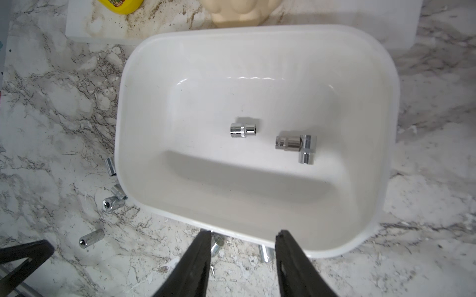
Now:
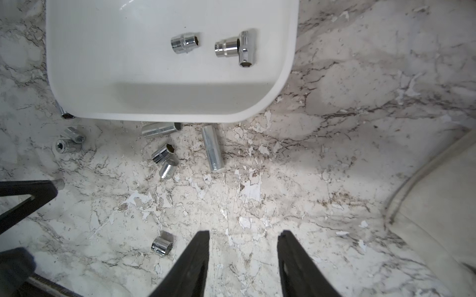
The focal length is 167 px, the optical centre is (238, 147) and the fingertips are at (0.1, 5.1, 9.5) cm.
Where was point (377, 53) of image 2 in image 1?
[445, 173]
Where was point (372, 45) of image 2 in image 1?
[441, 164]
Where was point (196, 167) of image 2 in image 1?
[243, 247]
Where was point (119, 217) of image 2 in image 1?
[158, 279]
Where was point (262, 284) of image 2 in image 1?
out of view
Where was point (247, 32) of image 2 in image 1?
[311, 137]
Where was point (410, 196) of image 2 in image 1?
out of view
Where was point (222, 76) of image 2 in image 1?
[278, 165]
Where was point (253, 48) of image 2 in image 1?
[315, 151]
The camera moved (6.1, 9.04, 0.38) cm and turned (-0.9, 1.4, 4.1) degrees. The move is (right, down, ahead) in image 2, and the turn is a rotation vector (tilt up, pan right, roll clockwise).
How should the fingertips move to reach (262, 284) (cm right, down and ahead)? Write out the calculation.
Same point in image 1: out of view, so can't triangulate
Depth ≈ 19.3 cm
Right of the camera ≈ 2.7 cm
Down from the camera ≈ 14.8 cm
Offset = (right, down, depth) - fingertips = (2.7, 14.8, 19.3) - (0.1, 5.1, 9.5) = (2.6, 9.7, 9.8) cm
Between the fingers? no
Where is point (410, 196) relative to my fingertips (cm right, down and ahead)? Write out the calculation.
Same point in image 1: out of view, so can't triangulate
Depth ≈ 15.1 cm
Right of the camera ≈ 15.6 cm
Down from the camera ≈ 4.2 cm
Offset = (right, down, depth) - fingertips = (15.6, 4.2, 15.1) - (0.1, 5.1, 9.5) = (15.5, -0.9, 5.6) cm
Between the fingers? no
